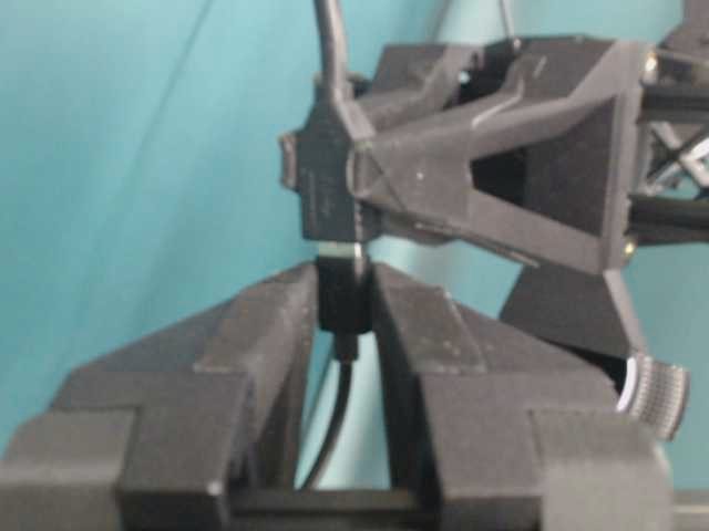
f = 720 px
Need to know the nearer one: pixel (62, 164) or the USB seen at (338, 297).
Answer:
The USB seen at (338, 297), it seems.
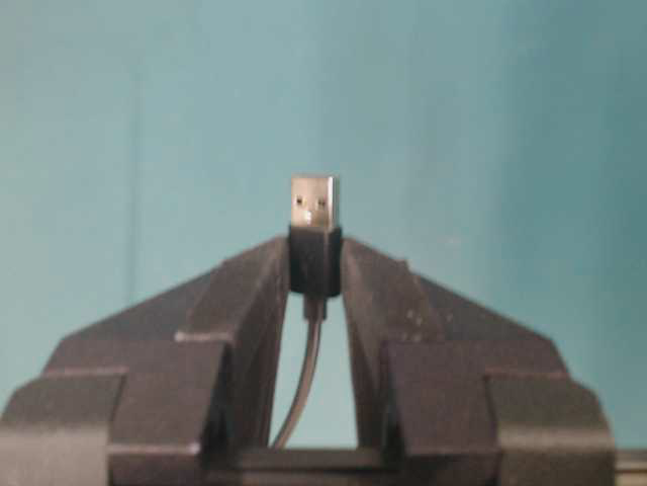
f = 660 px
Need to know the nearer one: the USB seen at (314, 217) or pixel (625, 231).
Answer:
The USB seen at (314, 217), it seems.
